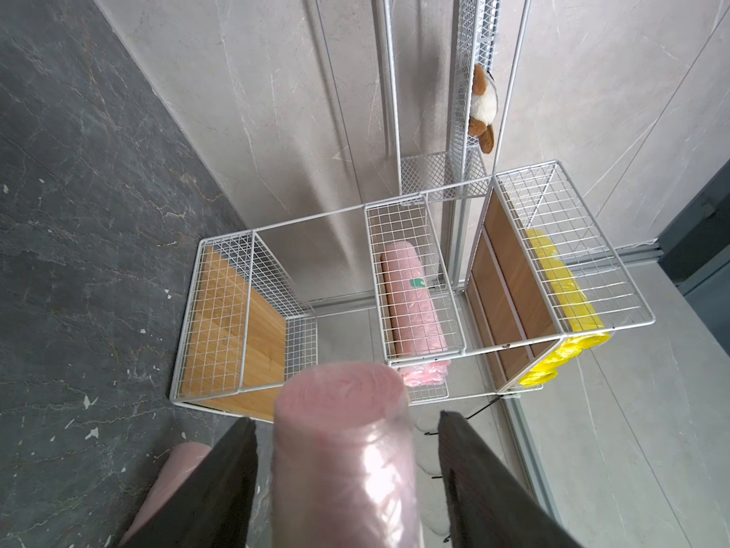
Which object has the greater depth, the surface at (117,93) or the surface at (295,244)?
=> The surface at (295,244).
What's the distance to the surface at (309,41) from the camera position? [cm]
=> 37.7 cm.
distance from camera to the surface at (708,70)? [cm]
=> 46.6 cm.
